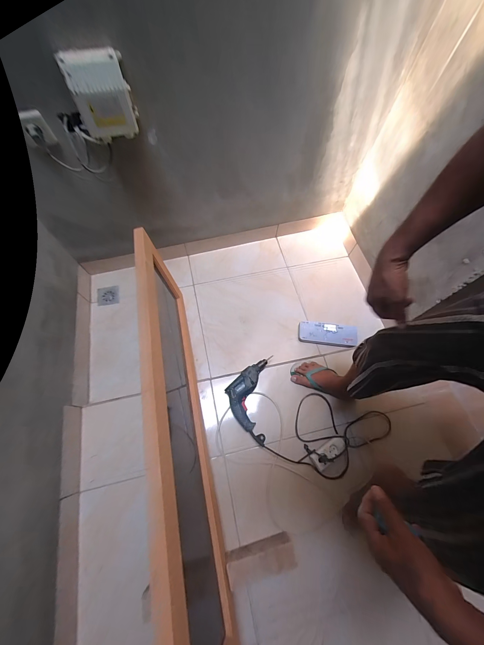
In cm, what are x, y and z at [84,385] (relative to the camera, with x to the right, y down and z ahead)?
(-61.4, 24.7, 97.2)

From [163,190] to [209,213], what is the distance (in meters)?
0.23

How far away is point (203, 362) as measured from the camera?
108.9 cm

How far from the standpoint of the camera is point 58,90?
2.222 ft

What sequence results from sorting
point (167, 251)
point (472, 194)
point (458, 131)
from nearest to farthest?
1. point (472, 194)
2. point (458, 131)
3. point (167, 251)

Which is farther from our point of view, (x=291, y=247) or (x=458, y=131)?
(x=291, y=247)

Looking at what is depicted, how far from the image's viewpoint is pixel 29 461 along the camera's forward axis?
26.48 inches

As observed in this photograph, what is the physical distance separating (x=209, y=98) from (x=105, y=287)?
3.052ft

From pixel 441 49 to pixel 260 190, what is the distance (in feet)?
2.16

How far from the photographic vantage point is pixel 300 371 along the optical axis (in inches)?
40.97

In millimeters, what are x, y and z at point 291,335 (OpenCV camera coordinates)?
(234, 62, 1188)

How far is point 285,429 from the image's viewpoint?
3.165ft

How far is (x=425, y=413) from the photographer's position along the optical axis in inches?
39.74

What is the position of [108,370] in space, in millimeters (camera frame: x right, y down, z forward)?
(-581, 209, 1084)

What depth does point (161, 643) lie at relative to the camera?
41.5 cm

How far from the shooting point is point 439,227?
394mm

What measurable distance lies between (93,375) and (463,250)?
4.662 ft

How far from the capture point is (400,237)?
41.3 cm

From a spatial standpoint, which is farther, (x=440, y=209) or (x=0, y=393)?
(x=0, y=393)

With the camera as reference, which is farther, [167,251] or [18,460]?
[167,251]

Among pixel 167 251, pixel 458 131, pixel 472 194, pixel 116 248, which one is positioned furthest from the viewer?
pixel 167 251

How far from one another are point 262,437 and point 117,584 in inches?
25.72

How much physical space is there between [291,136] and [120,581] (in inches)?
65.64
